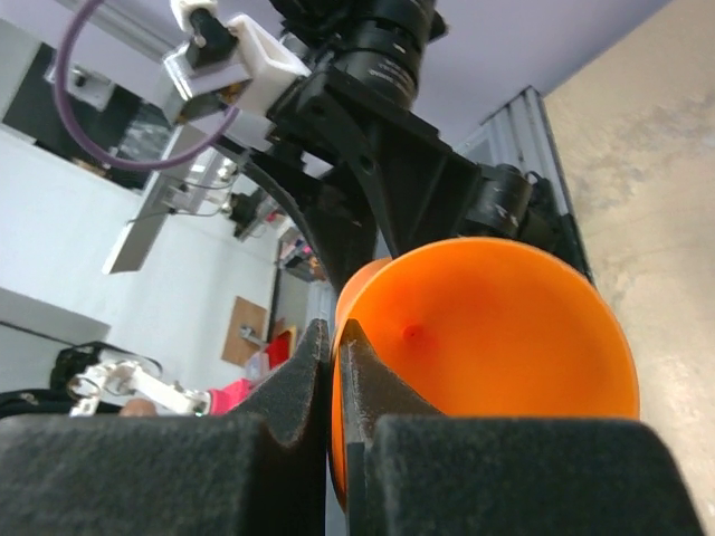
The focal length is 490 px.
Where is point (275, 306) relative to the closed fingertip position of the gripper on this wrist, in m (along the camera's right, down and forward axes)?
(-0.550, 0.242, 3.104)

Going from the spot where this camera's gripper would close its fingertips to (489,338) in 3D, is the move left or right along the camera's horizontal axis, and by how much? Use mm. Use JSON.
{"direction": "right", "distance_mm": 49}

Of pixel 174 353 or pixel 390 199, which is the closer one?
pixel 390 199

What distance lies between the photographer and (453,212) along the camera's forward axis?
26.5 cm

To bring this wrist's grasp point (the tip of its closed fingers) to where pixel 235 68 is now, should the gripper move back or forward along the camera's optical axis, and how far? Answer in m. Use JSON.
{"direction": "forward", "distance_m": 0.093}

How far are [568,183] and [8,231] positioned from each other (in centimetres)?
259.4

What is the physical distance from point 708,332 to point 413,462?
1.665ft

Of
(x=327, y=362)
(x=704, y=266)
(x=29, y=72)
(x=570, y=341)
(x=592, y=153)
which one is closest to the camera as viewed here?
(x=327, y=362)

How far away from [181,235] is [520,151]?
103.77 inches

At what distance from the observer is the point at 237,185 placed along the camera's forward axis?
1771mm

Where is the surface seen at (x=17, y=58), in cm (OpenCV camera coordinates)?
(-187.3, -115.3, 258.9)

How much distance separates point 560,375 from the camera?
0.14 meters

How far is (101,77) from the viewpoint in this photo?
1024mm

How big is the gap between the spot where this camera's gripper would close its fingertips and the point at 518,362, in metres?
0.06

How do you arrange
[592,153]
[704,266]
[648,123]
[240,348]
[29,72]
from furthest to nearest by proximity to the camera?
[240,348] → [29,72] → [592,153] → [648,123] → [704,266]

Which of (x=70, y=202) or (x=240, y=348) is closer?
(x=70, y=202)

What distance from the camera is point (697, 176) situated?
499 millimetres

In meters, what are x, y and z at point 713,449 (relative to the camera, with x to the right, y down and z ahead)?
(0.288, 0.147, 0.396)

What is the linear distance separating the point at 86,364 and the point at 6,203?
0.91 meters

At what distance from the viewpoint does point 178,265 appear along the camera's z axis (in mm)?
2885

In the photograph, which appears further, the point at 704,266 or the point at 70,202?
the point at 70,202

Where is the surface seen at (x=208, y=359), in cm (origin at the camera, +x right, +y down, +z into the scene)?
(-85.2, 51.8, 272.3)

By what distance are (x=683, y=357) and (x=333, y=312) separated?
24.56 inches

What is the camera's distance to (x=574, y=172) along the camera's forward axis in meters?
0.63

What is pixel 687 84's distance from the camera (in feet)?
1.81

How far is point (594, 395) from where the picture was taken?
13.8 centimetres

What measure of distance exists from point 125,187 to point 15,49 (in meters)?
0.91
